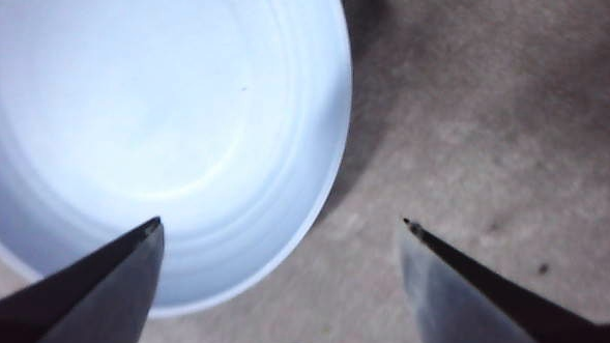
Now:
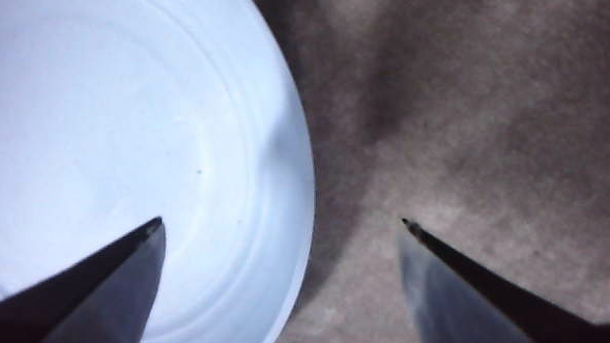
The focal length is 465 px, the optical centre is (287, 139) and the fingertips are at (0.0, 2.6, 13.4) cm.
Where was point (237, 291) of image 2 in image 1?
[270, 198]
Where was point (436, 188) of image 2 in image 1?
[454, 105]
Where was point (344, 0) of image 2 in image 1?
out of view
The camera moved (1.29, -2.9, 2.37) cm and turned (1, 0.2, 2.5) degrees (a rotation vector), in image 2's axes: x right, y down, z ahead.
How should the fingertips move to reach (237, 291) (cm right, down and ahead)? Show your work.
In image 1: (270, 198)
Lens distortion: small
Corrected for the turn = (270, 198) rotated by (-1, -0.2, -2.5) degrees = (271, 207)
Parallax in y = 207 − 291 = -84 px
Pixels from centre = 207 − 139 = 68 px
Depth = (focal length × move down − pixels from centre × move ahead) ÷ parallax = (465 × (-2.9) − 68 × 2.37) ÷ (-84) = (-1348.5 − 161.16) ÷ (-84) = -1509.66 ÷ (-84) = 18.0 cm
Right of the camera = (x − centre x) × depth ÷ focal length = (237 − 287) × 18.0 ÷ 465 = -1.9 cm
Down from the camera = (y − centre y) × depth ÷ focal length = (291 − 139) × 18.0 ÷ 465 = 5.9 cm
Offset = (right, down, depth) − fingertips = (-1.9, 5.9, 18.0) − (0.0, 2.6, 13.4) = (-1.9, 3.3, 4.6) cm
Is that point where the fingertips would close? no
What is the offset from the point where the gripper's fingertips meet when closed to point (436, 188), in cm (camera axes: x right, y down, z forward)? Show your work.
In image 1: (454, 105)
Lens distortion: small
Corrected for the turn = (454, 105) rotated by (-1, -0.2, -2.5) degrees = (451, 106)
Parallax in y = 106 − 188 = -82 px
Pixels from centre = 106 − 139 = -33 px
Depth = (focal length × move down − pixels from centre × move ahead) ÷ parallax = (465 × (-2.9) − (-33) × 2.37) ÷ (-82) = (-1348.5 − (-78.21)) ÷ (-82) = -1270.29 ÷ (-82) = 15.5 cm
Right of the camera = (x − centre x) × depth ÷ focal length = (436 − 287) × 15.5 ÷ 465 = 5.0 cm
Down from the camera = (y − centre y) × depth ÷ focal length = (188 − 139) × 15.5 ÷ 465 = 1.6 cm
Offset = (right, down, depth) − fingertips = (5.0, 1.6, 15.5) − (0.0, 2.6, 13.4) = (5.0, -1.0, 2.1) cm
Is that point where the fingertips would close? no
